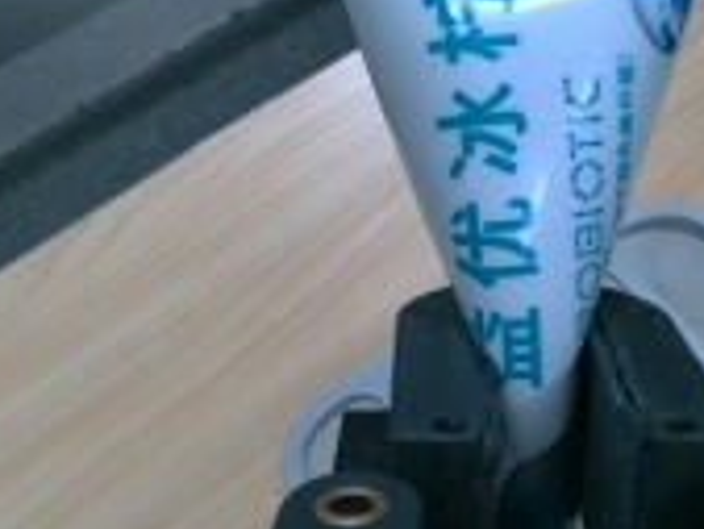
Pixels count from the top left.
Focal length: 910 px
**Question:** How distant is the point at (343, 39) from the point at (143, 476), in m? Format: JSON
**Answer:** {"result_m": 1.219}

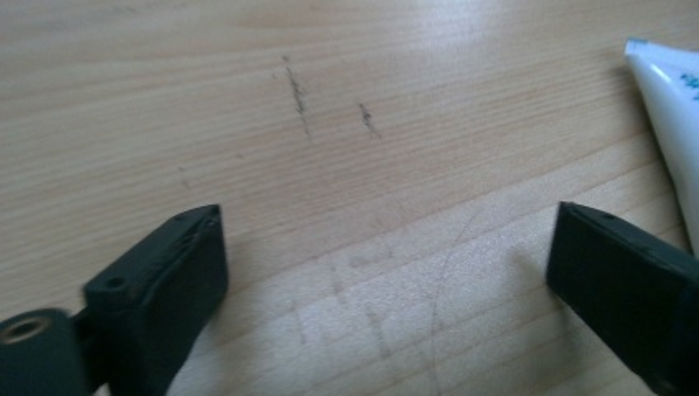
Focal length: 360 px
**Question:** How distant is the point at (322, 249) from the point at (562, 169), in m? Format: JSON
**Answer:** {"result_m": 0.081}

